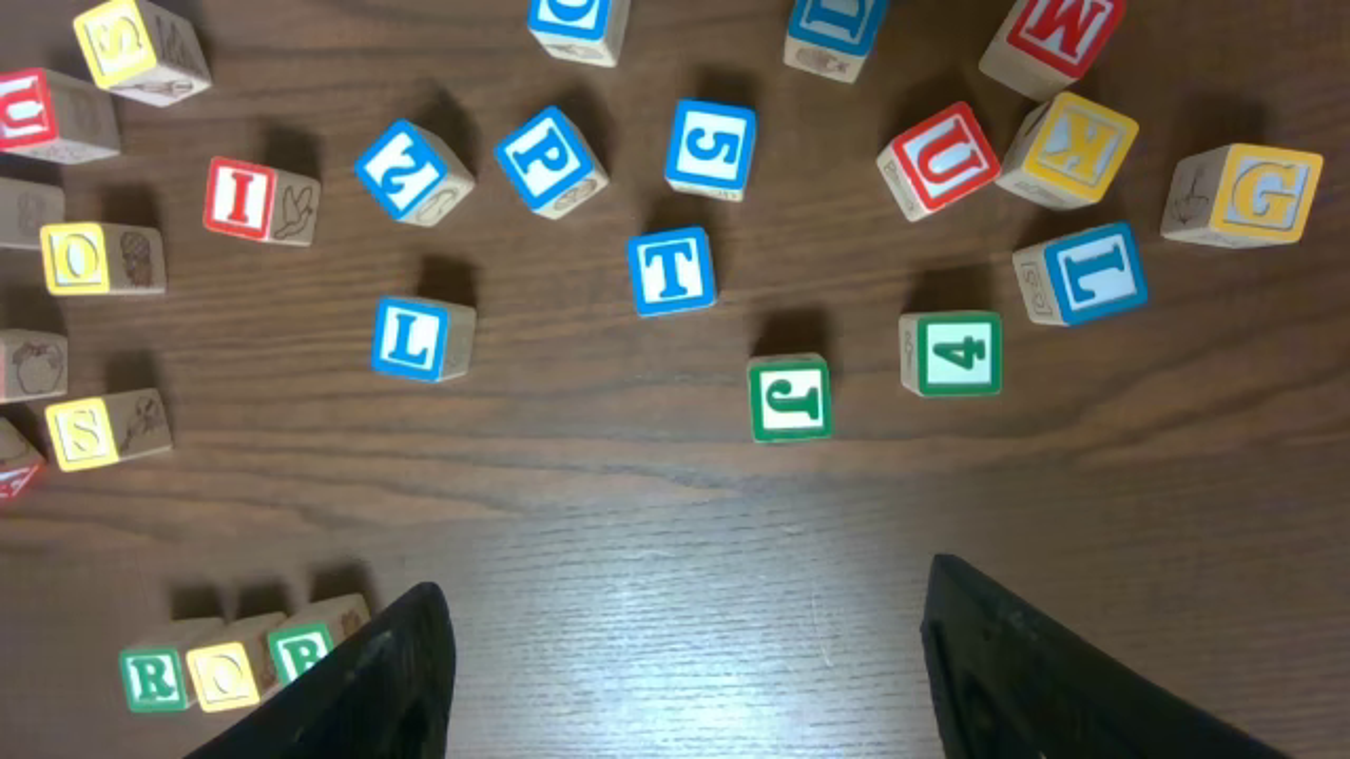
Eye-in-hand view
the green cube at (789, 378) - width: 2.9 cm
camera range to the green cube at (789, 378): 25.9 cm
